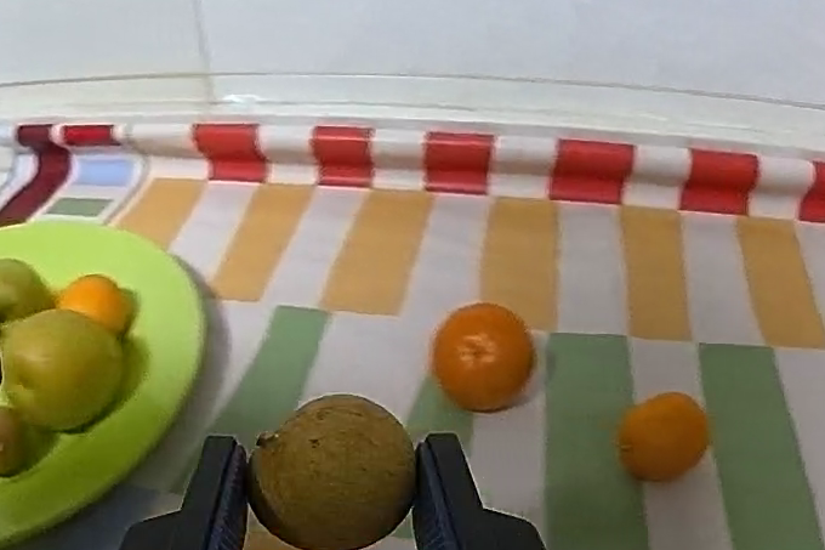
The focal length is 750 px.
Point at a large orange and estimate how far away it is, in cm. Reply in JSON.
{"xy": [483, 356], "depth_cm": 27.5}
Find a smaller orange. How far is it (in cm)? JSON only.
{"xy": [661, 437], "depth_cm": 24.1}
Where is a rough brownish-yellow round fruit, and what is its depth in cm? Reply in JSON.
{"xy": [334, 474], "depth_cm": 10.9}
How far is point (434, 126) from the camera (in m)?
0.407
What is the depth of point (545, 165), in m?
0.393
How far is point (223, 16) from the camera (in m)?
0.421
